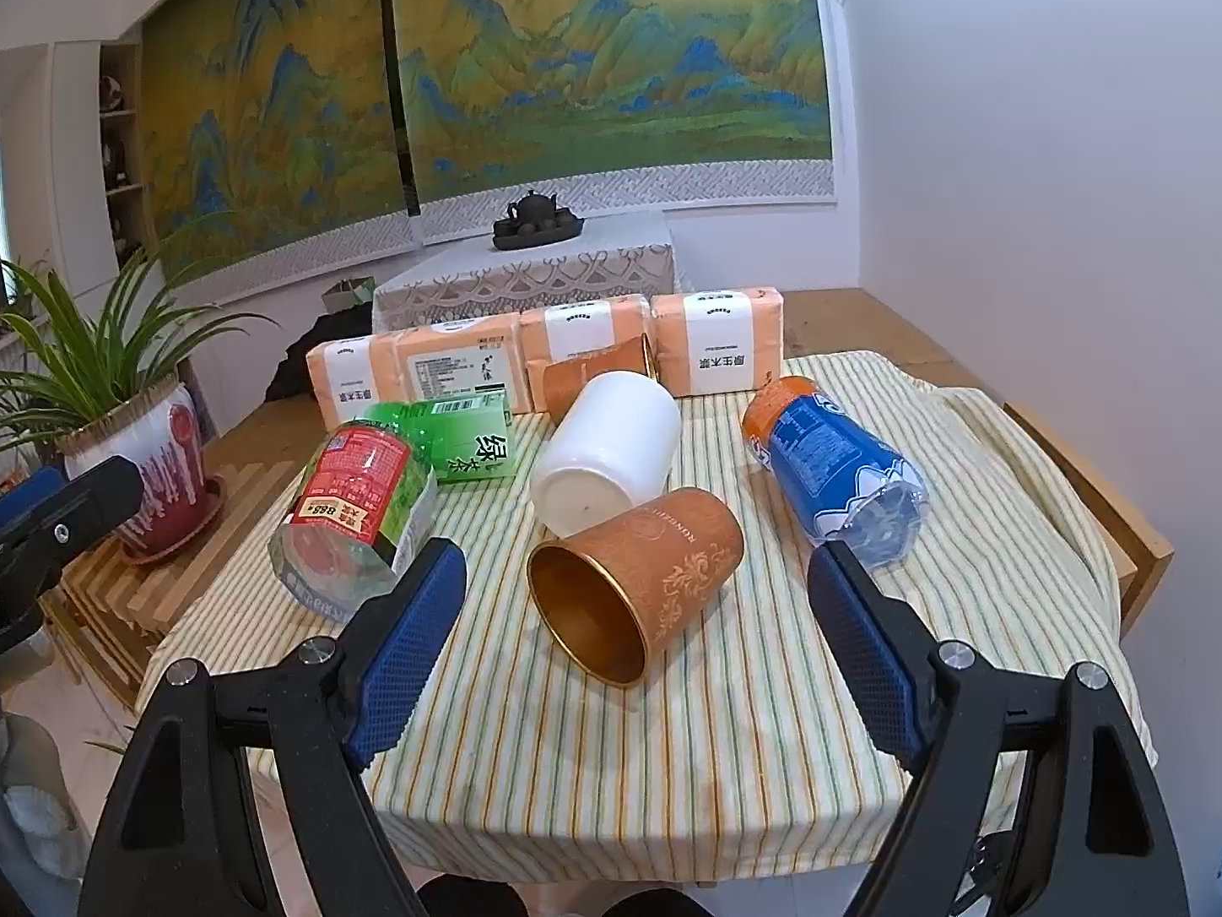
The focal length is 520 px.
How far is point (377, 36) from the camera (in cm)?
136.9
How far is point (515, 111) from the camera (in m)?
1.557
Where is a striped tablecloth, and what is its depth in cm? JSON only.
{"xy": [716, 749], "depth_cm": 18.0}
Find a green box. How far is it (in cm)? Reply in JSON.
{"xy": [462, 441], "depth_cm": 35.3}
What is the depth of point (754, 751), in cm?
17.5
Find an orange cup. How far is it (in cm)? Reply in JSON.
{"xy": [639, 591], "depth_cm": 19.0}
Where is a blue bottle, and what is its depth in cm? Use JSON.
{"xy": [834, 469], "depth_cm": 24.6}
